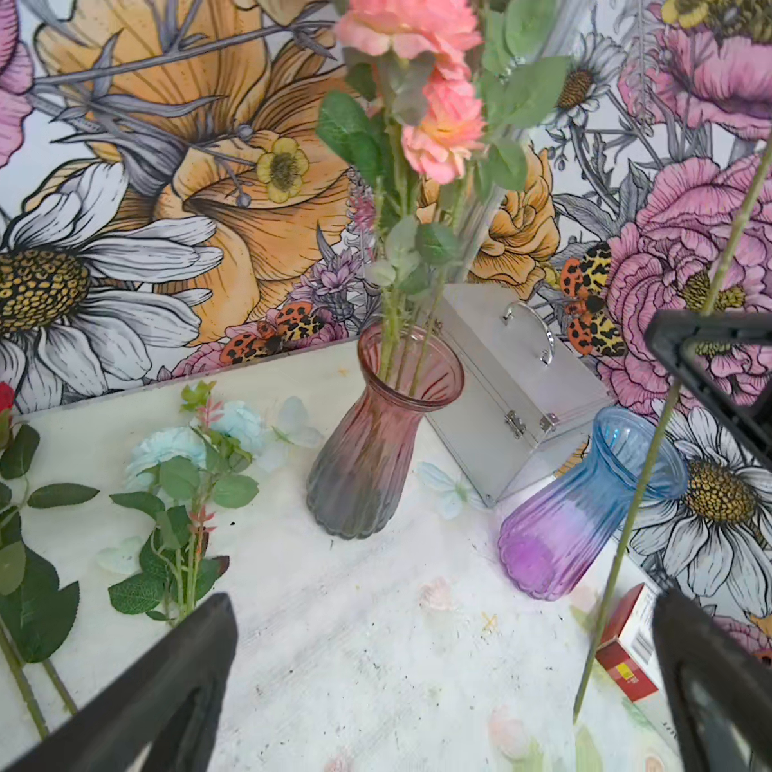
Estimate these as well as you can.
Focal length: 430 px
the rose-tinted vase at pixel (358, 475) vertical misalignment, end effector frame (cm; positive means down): 18
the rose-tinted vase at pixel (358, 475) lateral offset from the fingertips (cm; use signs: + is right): -9
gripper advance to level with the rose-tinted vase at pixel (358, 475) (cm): 27
